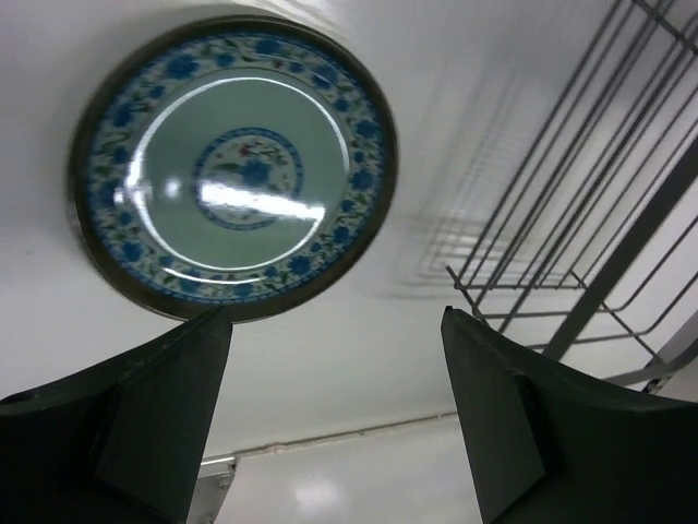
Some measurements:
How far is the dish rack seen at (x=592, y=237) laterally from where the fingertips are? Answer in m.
Best guess: 0.229 m to the right.
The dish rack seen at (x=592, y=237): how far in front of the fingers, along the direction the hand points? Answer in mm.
About 186 mm, forward only.
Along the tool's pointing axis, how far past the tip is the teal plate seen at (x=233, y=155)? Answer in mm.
Roughly 82 mm ahead of the tips.
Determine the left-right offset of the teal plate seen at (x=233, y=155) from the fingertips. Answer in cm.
Something like 4.7 cm to the left.
